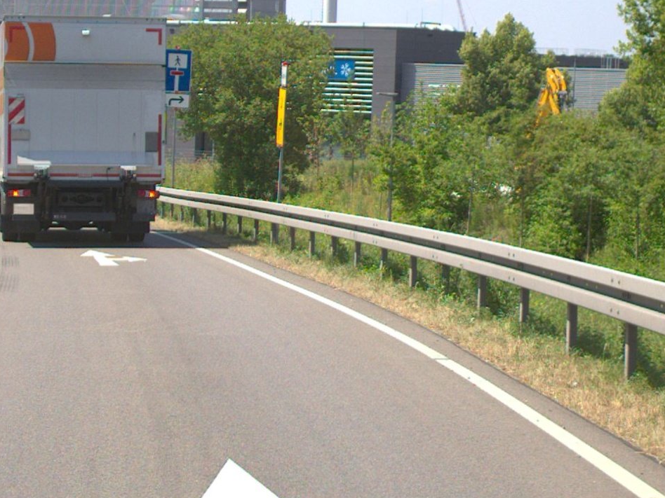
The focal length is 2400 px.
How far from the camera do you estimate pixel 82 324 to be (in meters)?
20.9

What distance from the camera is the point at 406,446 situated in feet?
41.4

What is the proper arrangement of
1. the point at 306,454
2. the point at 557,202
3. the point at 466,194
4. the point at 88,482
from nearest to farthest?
the point at 88,482 < the point at 306,454 < the point at 557,202 < the point at 466,194

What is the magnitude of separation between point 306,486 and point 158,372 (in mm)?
5546

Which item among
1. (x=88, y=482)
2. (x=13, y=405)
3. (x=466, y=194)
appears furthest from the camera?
(x=466, y=194)

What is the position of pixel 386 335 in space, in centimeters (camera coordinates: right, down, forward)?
(45, 71, 2008)

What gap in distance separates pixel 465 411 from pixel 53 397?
2553mm

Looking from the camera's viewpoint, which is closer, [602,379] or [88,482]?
[88,482]

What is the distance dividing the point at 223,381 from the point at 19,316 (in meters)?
6.08

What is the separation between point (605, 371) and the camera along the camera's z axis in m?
16.5

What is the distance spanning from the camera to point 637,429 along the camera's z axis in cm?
1340

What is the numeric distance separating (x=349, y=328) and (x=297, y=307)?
301cm

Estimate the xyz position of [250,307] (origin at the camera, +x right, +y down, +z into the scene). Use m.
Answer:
(-0.79, 0.56, 23.29)

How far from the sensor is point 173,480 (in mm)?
11169

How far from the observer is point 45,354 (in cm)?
1776

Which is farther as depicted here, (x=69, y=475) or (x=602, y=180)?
(x=602, y=180)

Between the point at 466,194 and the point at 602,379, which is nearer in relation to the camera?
the point at 602,379

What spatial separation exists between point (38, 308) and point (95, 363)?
5.83m

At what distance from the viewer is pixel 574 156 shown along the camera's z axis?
63.6 m

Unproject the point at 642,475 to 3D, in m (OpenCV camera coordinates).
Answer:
(1.50, 1.09, 11.69)

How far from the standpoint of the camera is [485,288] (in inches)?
862

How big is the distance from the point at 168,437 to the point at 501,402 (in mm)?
2761

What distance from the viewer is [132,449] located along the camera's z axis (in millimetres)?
12361
